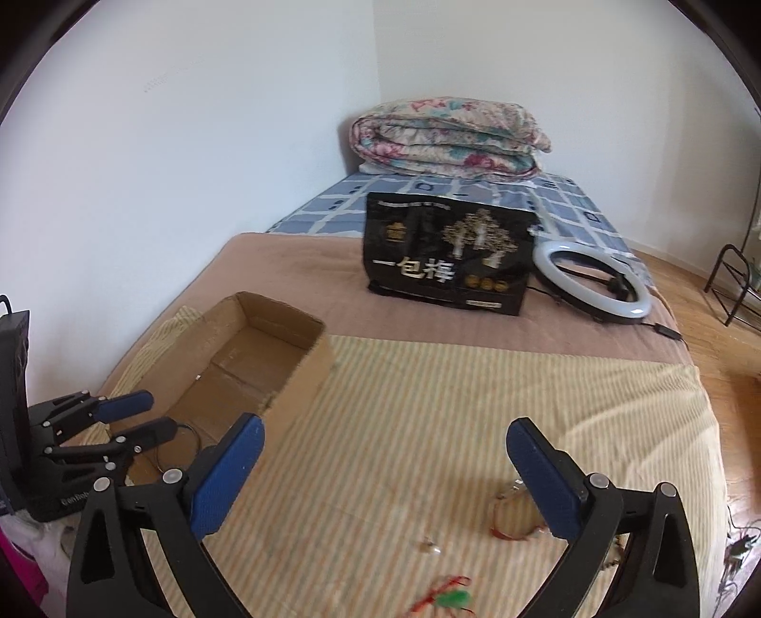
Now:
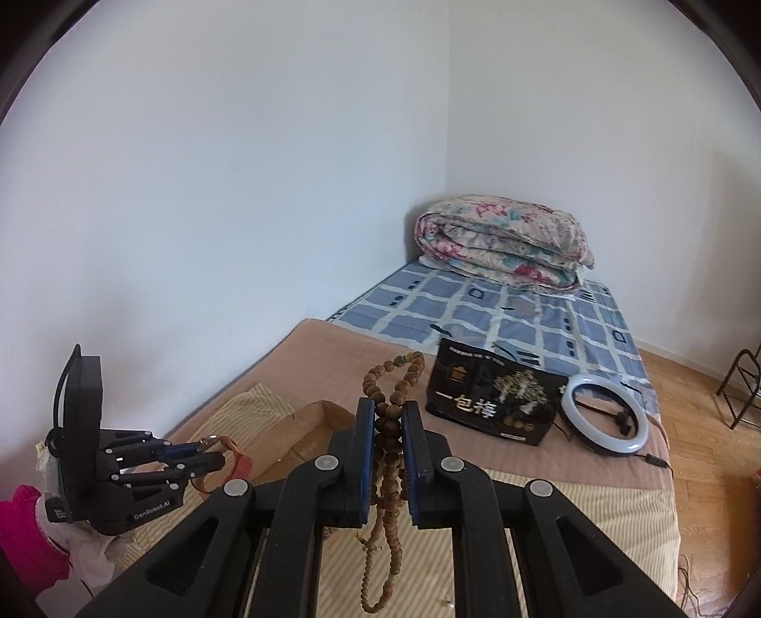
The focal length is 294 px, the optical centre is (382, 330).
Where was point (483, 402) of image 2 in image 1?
[435, 262]
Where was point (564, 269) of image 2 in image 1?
[518, 153]
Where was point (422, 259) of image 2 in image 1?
[363, 167]
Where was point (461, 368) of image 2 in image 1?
[398, 224]
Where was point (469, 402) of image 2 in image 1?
[416, 265]
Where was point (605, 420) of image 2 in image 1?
[595, 286]
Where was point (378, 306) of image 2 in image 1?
[316, 212]
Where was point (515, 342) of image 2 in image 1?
hidden
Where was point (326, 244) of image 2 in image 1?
[246, 155]
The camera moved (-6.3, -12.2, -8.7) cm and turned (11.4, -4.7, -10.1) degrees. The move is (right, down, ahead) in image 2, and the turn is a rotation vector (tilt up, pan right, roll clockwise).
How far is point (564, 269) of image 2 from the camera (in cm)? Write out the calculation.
In image 1: (518, 153)
Lens distortion: too large to triangulate
Depth ≈ 97.3 cm
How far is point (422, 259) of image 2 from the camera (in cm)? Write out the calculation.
In image 1: (363, 167)
Lens distortion: too large to triangulate
Depth ≈ 122.5 cm
